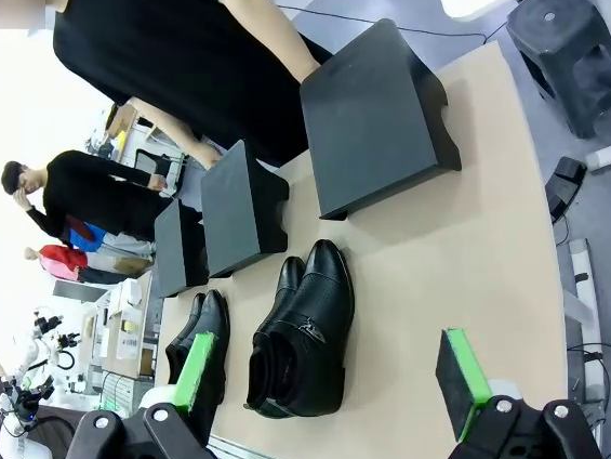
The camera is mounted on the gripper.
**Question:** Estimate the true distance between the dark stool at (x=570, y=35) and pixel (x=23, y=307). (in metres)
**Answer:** 5.000 metres

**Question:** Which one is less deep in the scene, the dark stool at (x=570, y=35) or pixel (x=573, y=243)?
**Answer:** The dark stool at (x=570, y=35)

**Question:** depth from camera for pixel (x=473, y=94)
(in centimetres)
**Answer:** 50.3 centimetres

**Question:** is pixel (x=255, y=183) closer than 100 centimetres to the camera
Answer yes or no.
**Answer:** Yes

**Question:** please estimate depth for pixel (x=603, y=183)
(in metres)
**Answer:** 1.033 metres

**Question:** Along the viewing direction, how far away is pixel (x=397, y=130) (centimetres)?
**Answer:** 49.3 centimetres

